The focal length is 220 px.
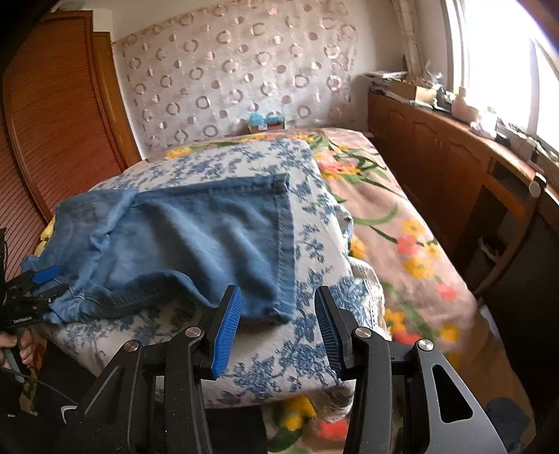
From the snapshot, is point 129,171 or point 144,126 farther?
point 144,126

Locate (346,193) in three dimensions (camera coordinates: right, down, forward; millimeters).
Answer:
(242, -157, 702)

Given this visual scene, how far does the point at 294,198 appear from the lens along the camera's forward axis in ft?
1.093

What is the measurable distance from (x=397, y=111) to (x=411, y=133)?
259mm

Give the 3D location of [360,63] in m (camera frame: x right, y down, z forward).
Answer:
(0.795, -1.662, 1.421)

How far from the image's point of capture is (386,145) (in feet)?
5.220

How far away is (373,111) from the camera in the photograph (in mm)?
1657

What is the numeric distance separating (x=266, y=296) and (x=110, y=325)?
19.9 centimetres

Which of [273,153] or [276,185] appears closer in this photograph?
[276,185]

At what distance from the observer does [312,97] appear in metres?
1.703

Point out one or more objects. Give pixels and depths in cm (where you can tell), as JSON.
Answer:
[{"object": "wooden wardrobe", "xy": [52, 122]}, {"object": "wooden sideboard", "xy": [454, 168], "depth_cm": 86.0}, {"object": "pants", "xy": [196, 238], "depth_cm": 27.1}, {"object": "flowered blanket", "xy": [402, 227], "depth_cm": 55.0}, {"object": "cushion", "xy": [314, 251], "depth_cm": 25.3}]

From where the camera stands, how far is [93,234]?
27.5cm

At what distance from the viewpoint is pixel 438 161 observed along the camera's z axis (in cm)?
99.7

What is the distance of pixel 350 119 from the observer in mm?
1821

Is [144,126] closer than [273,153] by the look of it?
No

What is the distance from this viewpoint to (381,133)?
1.627 metres

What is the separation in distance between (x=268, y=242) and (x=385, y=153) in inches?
72.72

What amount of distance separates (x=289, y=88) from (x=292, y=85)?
1.81 inches
